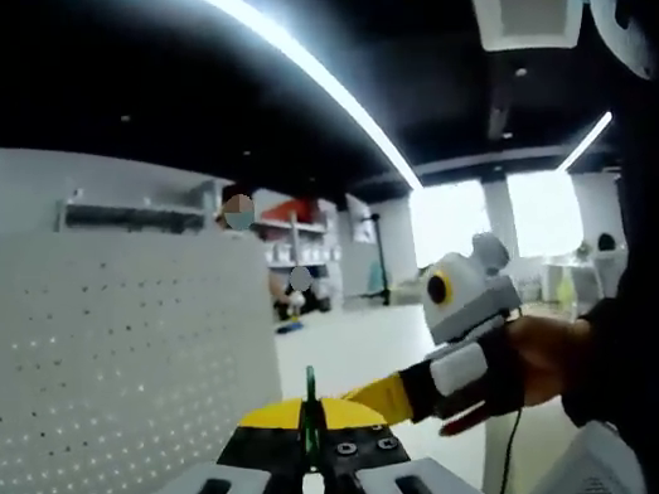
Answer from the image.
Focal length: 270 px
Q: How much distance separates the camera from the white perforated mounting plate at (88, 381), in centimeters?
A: around 17.5 cm
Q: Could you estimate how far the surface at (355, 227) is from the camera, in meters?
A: around 2.108 m
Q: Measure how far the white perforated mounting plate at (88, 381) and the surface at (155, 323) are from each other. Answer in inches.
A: around 4.7 in
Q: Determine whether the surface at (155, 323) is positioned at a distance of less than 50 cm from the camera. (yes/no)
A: yes
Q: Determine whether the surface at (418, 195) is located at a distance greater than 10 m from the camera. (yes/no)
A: no
